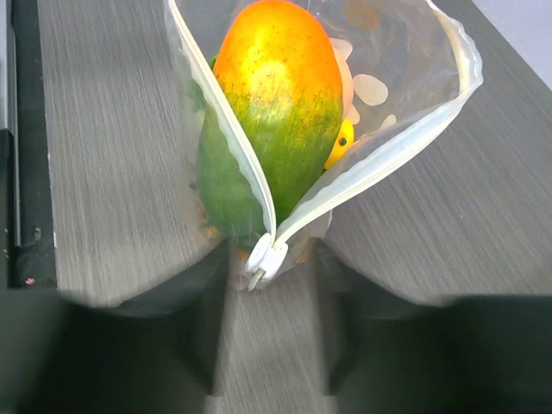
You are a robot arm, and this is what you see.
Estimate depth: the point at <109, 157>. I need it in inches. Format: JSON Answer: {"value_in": 15.2}
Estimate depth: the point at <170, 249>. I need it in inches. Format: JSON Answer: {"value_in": 13.6}
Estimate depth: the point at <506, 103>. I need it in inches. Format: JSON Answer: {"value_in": 19.1}
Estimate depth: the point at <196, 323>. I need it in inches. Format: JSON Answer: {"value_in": 3.1}
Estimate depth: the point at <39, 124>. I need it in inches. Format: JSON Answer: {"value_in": 15.9}
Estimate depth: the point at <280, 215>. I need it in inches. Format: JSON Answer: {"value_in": 6.1}
